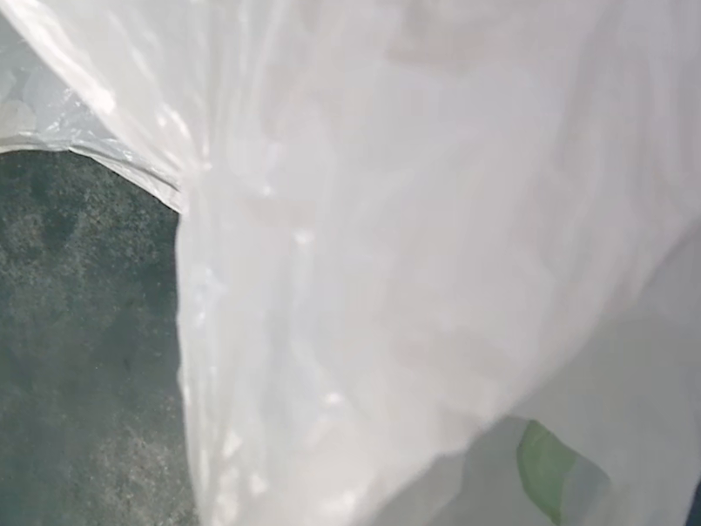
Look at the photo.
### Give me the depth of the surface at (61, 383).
268 millimeters.

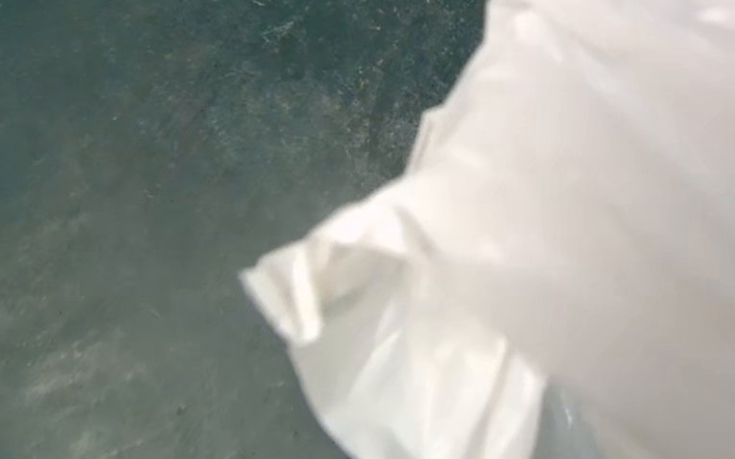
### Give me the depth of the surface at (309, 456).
229 millimeters.

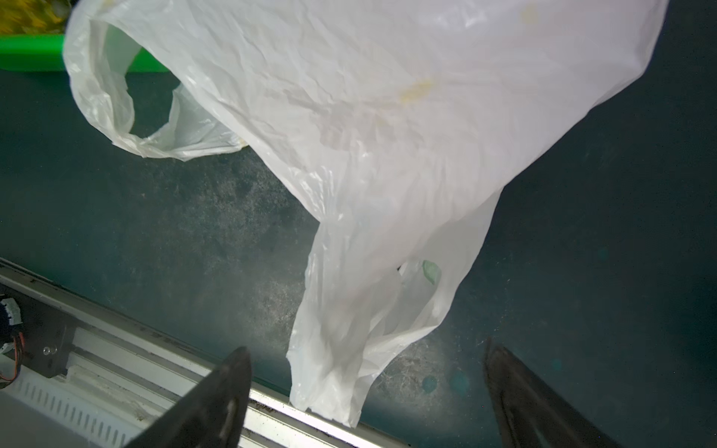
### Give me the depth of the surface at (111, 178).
326 millimeters.

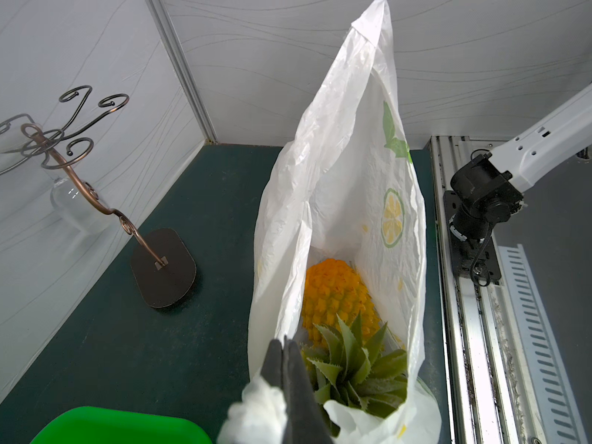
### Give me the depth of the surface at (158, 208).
681 millimeters.

